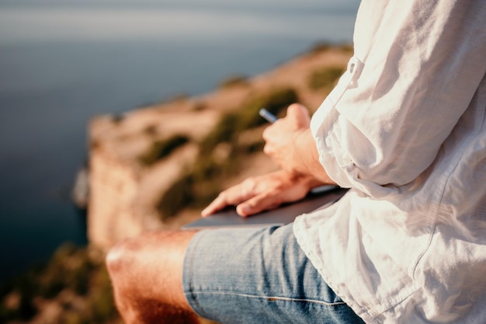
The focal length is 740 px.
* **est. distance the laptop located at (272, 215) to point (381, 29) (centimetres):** 41.6
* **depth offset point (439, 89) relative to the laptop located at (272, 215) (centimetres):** -33.1
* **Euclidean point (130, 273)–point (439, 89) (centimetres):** 54.5
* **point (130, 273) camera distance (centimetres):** 112.8
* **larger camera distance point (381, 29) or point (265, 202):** point (265, 202)
